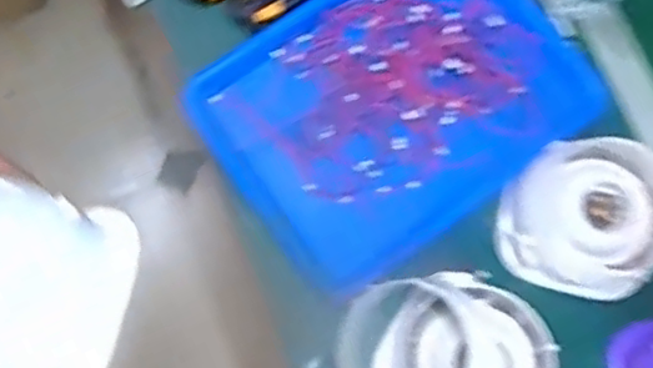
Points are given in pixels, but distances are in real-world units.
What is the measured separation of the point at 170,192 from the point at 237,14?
0.785m

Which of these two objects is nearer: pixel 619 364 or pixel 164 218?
pixel 619 364

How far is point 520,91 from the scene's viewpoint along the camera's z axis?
732 mm

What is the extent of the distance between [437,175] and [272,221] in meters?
0.163

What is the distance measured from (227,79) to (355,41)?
12.9cm

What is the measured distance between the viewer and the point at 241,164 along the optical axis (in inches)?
27.18

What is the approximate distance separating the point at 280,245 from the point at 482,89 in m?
0.244

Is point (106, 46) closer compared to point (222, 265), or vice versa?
point (222, 265)

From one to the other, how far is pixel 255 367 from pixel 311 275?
596 millimetres

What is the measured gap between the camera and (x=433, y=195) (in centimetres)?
71.7

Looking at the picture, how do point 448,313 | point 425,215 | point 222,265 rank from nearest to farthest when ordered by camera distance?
1. point 448,313
2. point 425,215
3. point 222,265

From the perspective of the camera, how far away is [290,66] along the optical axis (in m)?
0.723

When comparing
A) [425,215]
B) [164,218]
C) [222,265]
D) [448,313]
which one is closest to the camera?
[448,313]

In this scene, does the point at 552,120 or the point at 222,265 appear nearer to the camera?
the point at 552,120

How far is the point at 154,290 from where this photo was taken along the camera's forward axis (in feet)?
4.412

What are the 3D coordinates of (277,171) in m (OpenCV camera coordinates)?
(-0.046, -0.012, 0.697)

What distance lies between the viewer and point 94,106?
1481mm

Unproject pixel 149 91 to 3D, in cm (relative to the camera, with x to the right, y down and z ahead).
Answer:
(-35.4, -18.4, 147.2)

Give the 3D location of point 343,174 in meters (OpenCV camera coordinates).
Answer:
(0.016, -0.010, 0.709)

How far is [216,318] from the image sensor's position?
48.85 inches

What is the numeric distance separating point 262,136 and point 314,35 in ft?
0.375

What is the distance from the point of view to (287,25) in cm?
72.3

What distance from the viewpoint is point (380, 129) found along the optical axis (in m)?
0.718
